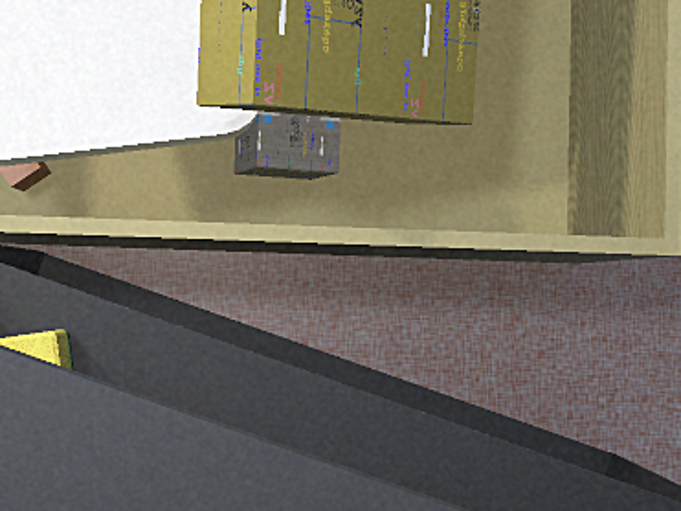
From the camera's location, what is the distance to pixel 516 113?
87.5 cm

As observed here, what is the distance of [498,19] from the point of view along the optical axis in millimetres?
877

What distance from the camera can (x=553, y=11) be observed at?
2.888 feet

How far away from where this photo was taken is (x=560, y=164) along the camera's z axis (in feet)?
2.88

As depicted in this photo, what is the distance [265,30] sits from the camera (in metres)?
0.57

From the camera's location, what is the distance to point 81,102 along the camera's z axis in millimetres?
652

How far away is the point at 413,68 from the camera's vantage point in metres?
0.65

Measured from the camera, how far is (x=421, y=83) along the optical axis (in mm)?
660
